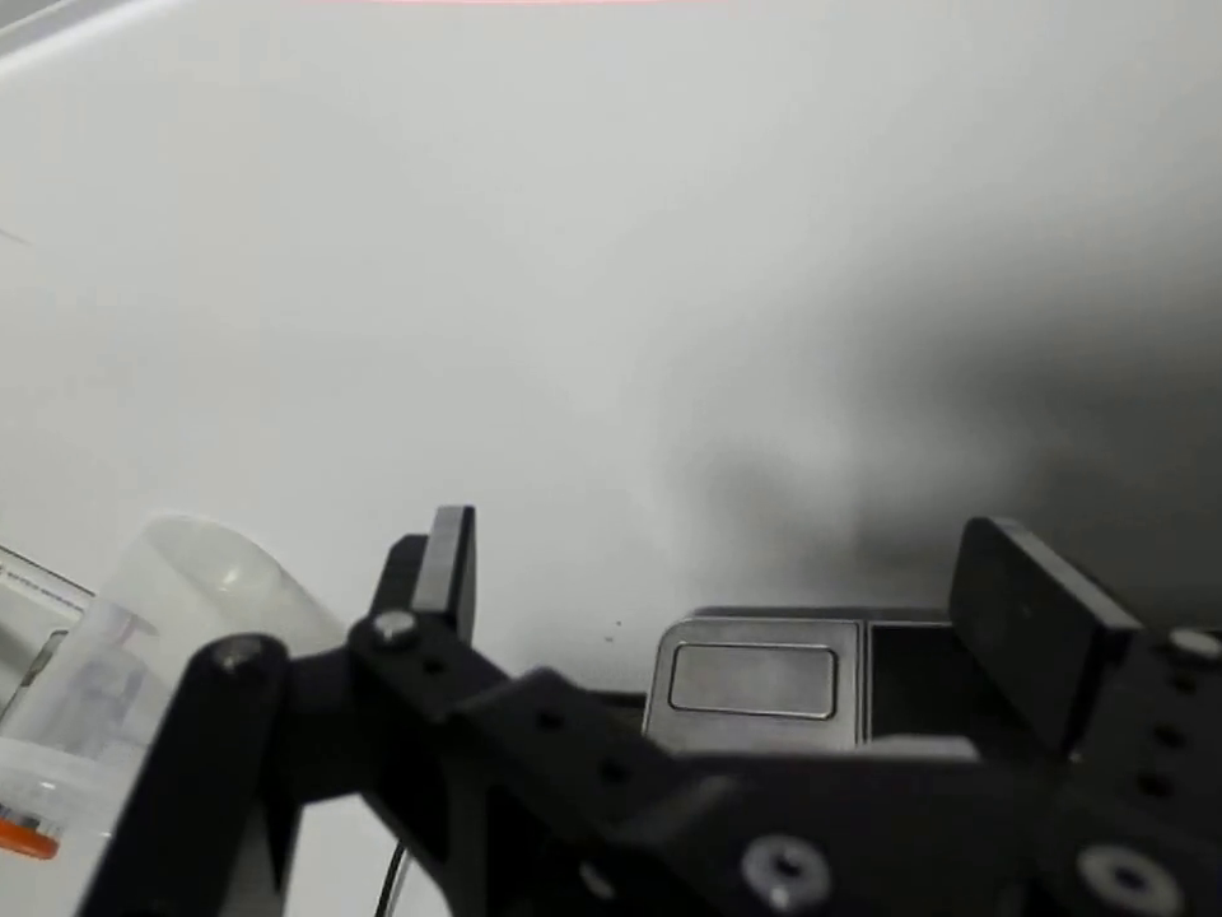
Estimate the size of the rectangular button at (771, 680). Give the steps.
Actual span ≈ 5.8 cm
Opposite edges: (672, 676), (833, 683)
Apparent span = sqrt((833 - 672)^2 + (683 - 676)^2) = 161 px
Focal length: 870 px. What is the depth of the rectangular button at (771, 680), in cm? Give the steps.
Depth = focal length * actual span / apparent span = 870 * 5.8 / 161 = 31.3 cm
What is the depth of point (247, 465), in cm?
36.9
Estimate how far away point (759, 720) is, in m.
0.312
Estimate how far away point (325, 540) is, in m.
0.407
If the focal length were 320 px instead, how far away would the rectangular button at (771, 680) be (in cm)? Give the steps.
Depth = focal length * actual span / apparent span = 320 * 5.8 / 161 = 11.5 cm
